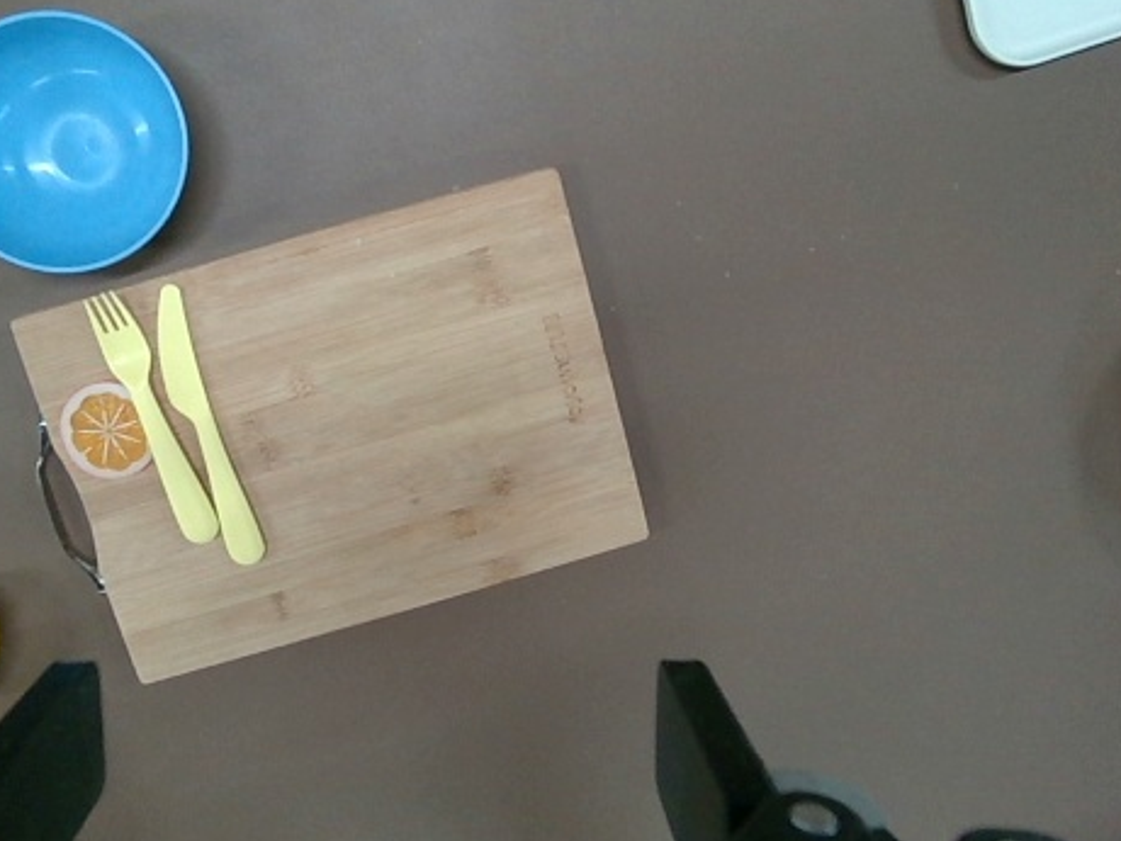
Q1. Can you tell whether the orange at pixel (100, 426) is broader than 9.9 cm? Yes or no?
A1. No.

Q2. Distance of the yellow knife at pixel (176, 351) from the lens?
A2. 54.4 cm.

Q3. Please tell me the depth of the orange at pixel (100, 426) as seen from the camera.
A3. 54.7 cm.

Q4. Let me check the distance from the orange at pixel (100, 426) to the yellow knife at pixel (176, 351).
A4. 6.3 cm.

